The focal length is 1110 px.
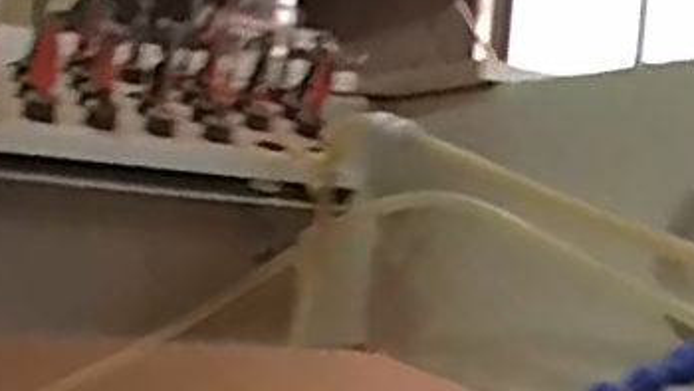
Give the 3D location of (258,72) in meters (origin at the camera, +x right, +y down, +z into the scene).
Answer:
(-0.059, -0.083, 0.763)

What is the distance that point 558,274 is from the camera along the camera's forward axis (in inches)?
27.60

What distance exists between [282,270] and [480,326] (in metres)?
0.137

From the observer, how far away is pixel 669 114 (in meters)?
0.567

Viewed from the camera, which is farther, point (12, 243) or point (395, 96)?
point (395, 96)

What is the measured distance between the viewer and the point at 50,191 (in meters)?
0.676

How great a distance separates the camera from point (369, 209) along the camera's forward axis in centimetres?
70.9

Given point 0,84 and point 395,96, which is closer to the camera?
point 0,84

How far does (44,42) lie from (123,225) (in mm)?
122

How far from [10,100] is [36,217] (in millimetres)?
83

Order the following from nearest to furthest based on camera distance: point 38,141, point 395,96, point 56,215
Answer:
1. point 38,141
2. point 56,215
3. point 395,96

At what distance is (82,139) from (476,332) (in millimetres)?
280

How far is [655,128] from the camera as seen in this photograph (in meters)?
0.578

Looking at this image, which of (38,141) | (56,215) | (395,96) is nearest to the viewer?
(38,141)

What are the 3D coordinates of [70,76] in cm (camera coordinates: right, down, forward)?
(-17.3, -7.4, 71.6)

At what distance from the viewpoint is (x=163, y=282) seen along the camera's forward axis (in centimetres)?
78.6

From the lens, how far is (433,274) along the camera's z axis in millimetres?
725

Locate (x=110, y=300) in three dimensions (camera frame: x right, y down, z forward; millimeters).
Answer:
(-169, 76, 805)

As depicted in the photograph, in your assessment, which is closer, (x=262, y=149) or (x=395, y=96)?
(x=262, y=149)

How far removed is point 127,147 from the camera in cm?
65.8

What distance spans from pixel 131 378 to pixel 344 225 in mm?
250

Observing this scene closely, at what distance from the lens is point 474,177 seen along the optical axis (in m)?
0.534

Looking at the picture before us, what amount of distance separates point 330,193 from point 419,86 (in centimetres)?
17.1
